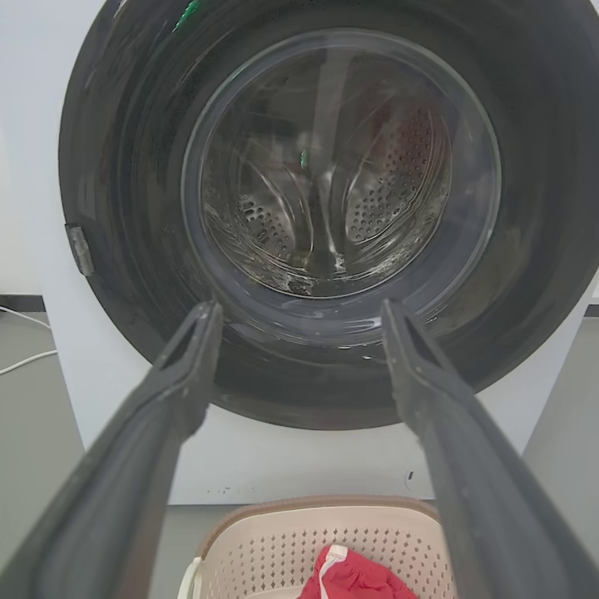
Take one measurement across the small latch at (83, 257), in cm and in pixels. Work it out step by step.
Physical span ≈ 4.7 cm
Edge pixels: (72, 226), (90, 277)
Span in the image = √((90 - 72)² + (277 - 226)²) = 54 px
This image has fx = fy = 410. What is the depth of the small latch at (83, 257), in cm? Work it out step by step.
Depth = focal length · physical span / span in the image = 410 · 4.7 / 54 = 35.7 cm
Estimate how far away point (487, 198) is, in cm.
39.4
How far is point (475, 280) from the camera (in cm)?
41.1
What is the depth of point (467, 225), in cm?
42.9
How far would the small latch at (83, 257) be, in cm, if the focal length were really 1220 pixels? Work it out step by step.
Depth = focal length · physical span / span in the image = 1220 · 4.7 / 54 = 106.2 cm
